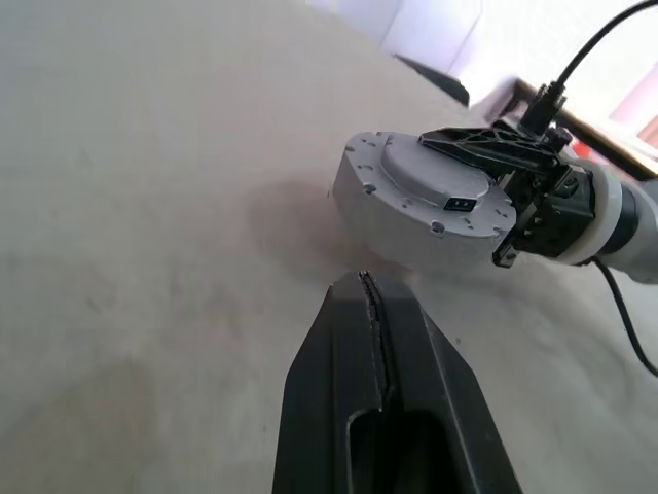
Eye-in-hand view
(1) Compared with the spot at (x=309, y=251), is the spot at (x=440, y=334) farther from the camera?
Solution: no
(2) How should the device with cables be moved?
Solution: Move it gently and keep its cables slack so they don't get pulled or snagged.
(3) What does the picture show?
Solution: A black gripper points across a pale surface towards a grey, rounded device on the end of an arm-like part with black cables, with a blurry, bright background.
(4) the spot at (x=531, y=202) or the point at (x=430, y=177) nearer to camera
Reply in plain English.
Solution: Out of the spot at (x=531, y=202) and the point at (x=430, y=177), closest to the camera is the point at (x=430, y=177).
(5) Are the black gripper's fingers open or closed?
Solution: They look closed, with their tips together.
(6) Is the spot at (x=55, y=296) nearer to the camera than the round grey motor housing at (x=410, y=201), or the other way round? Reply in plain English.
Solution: The round grey motor housing at (x=410, y=201) and the spot at (x=55, y=296) differ in depth, and the closer of them is the spot at (x=55, y=296).
